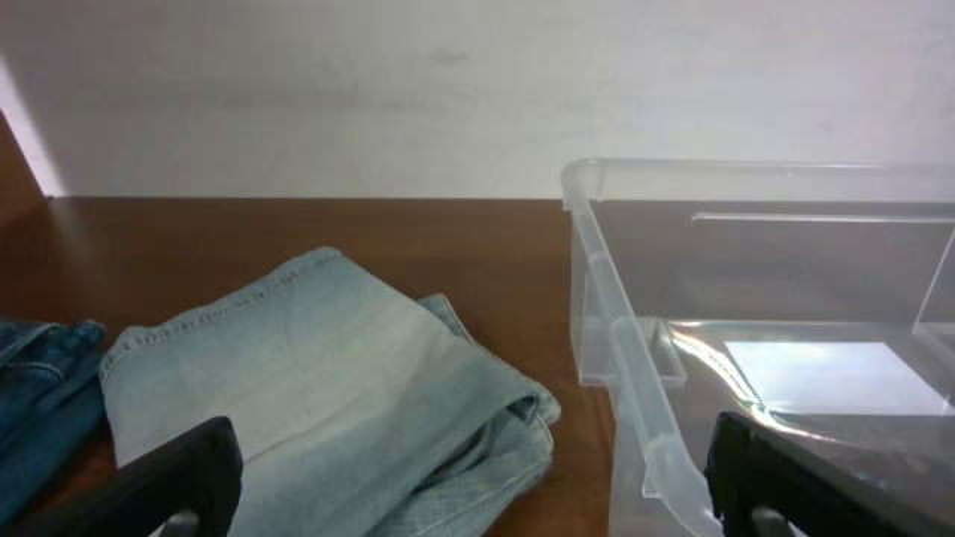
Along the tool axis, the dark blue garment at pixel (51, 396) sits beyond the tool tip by 0.146 meters.
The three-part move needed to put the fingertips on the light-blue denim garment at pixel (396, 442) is 0.042 meters to the left, 0.115 meters down and 0.112 meters forward.
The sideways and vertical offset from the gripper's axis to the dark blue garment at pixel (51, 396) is 0.248 meters to the left and 0.116 meters down.
